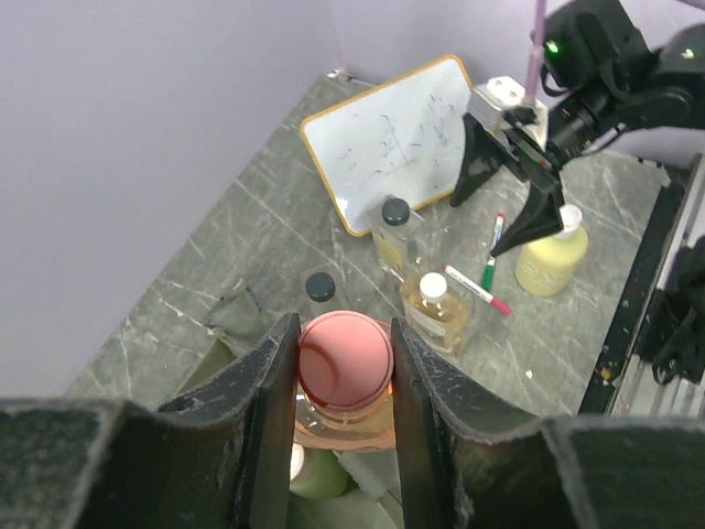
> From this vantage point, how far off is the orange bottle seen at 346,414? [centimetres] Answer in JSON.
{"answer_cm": 12.2}
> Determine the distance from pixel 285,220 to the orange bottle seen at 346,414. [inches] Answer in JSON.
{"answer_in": 27.4}
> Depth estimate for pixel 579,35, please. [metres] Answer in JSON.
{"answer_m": 0.382}
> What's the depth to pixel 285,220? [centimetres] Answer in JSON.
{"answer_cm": 79.7}
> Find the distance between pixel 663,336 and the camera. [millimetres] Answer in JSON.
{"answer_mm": 588}
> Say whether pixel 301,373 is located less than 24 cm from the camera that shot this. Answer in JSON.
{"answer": true}
